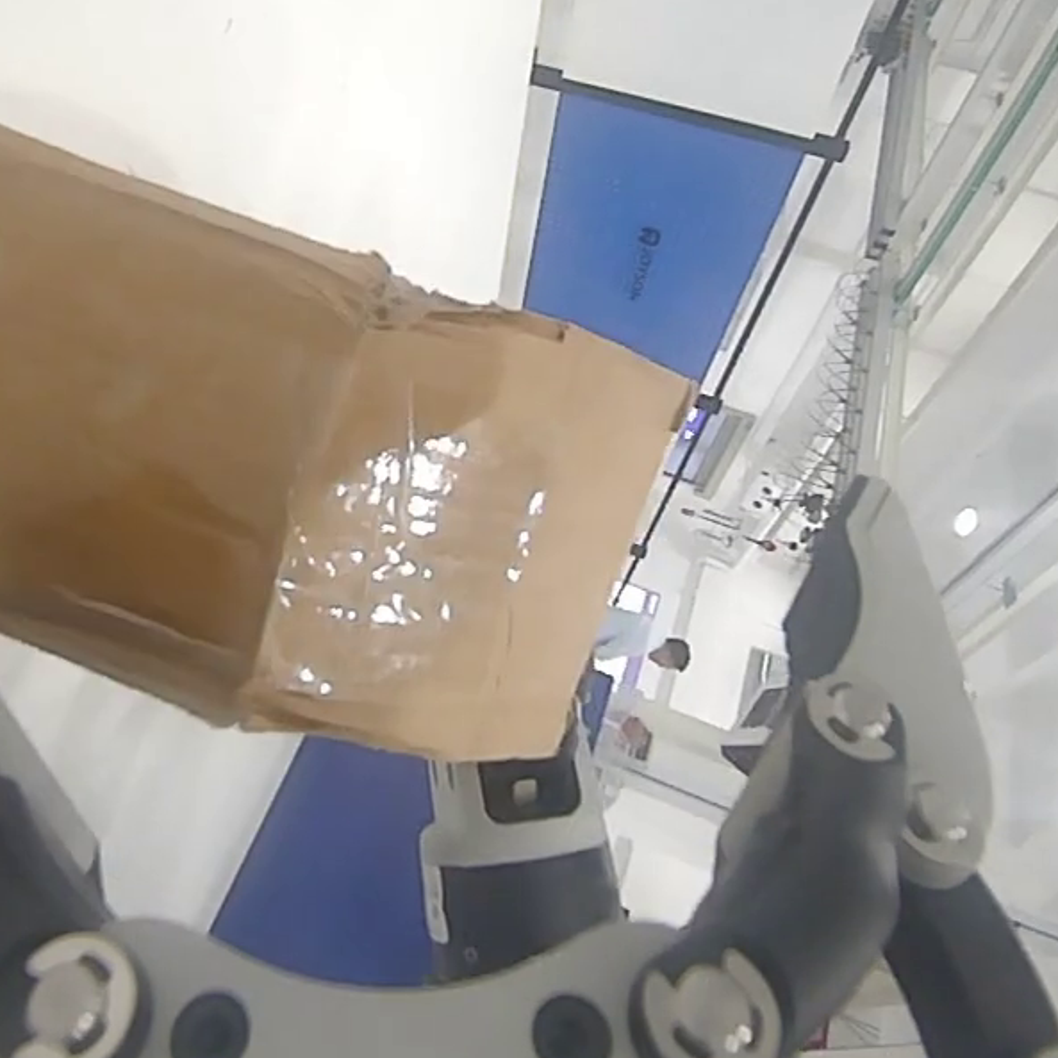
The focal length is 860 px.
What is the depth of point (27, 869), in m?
0.071
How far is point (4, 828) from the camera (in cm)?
7.3
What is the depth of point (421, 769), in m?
0.588
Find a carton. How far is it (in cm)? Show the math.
Position in the image: (131, 414)
Endpoints: (166, 701), (326, 246)
Size in the image = √((326 - 166)² + (701 - 246)²) = 482 px
Actual size ≈ 6.9 cm
Distance = focal length × actual size / size in the image = 860 × 6.9 / 482 = 12.3 cm
